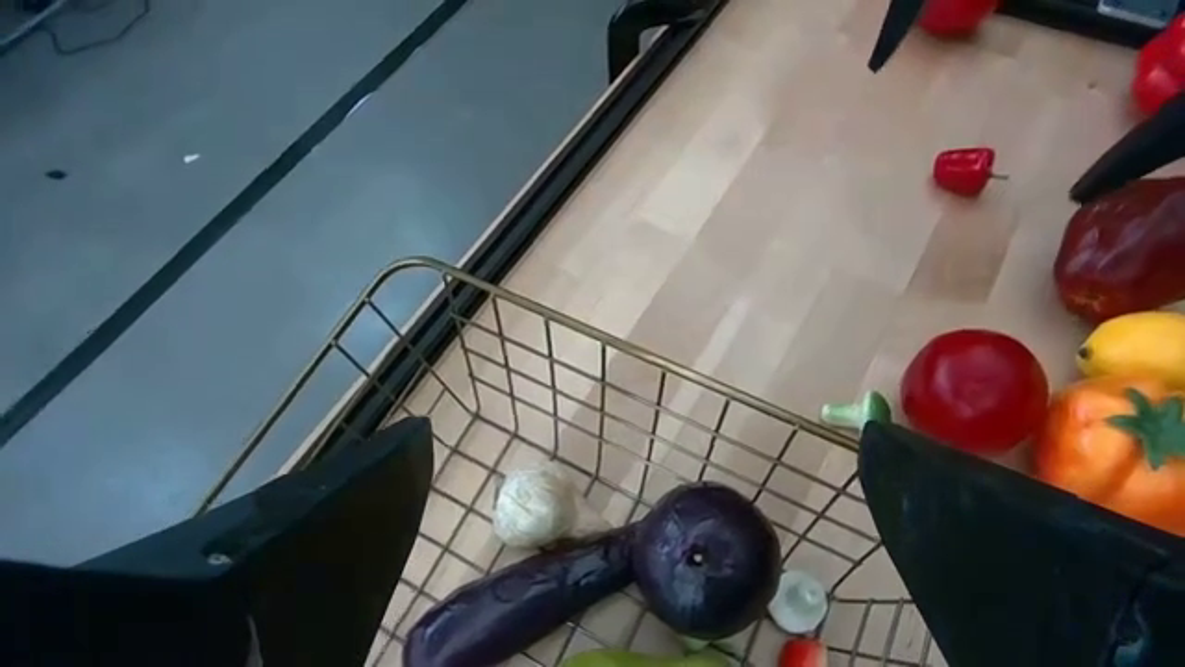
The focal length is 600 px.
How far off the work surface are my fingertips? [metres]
About 0.247 m
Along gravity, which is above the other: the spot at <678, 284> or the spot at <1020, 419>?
The spot at <1020, 419>
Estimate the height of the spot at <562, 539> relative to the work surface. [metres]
About 0.020 m
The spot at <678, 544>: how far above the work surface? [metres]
About 0.074 m
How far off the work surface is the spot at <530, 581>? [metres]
About 0.039 m
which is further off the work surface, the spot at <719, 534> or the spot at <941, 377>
The spot at <719, 534>
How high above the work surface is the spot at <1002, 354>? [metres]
About 0.059 m
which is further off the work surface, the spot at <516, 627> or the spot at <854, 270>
The spot at <516, 627>
